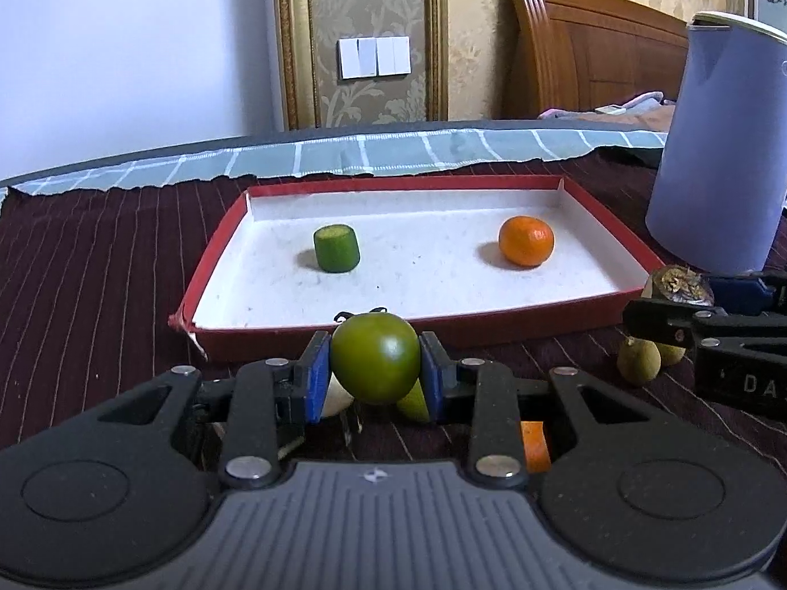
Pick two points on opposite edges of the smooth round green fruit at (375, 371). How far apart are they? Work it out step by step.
Real size ≈ 3.1 cm
Opposite edges: (375, 312), (375, 404)
Size in pixels = 404 − 312 = 92 px
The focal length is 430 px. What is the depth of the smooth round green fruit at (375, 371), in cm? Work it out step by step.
Distance = focal length × real size / size in pixels = 430 × 3.1 / 92 = 14.5 cm
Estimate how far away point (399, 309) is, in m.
0.282
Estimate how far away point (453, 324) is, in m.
0.229
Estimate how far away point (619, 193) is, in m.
0.443
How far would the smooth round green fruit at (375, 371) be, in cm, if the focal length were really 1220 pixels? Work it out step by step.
Distance = focal length × real size / size in pixels = 1220 × 3.1 / 92 = 41.1 cm
